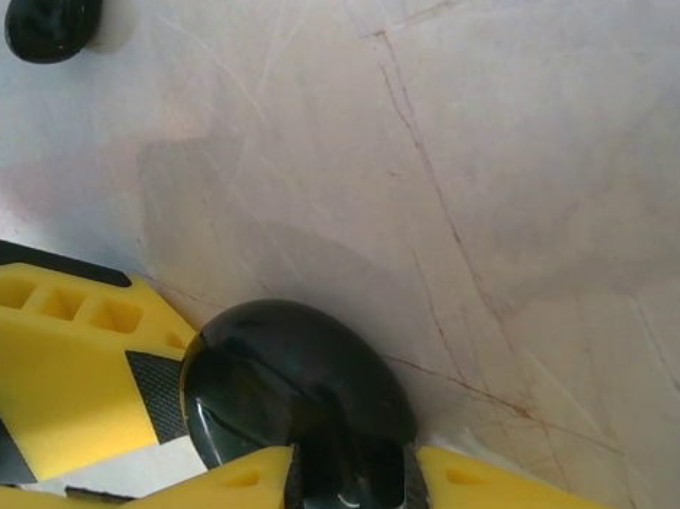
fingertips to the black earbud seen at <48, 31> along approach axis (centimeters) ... 5.2
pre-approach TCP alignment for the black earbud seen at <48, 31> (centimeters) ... left 6.0, up 6.4
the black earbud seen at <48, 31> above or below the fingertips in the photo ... above
